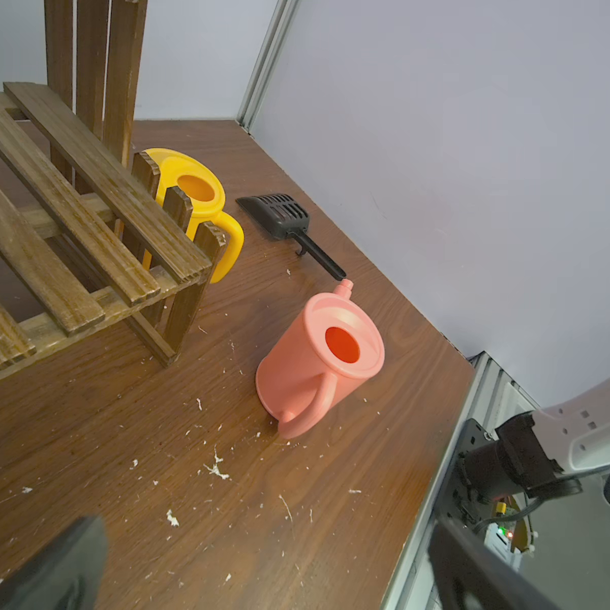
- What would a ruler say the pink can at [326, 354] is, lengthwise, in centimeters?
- 15.2 cm
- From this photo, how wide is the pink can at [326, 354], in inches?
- 3.4 in
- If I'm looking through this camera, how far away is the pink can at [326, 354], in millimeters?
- 319 mm
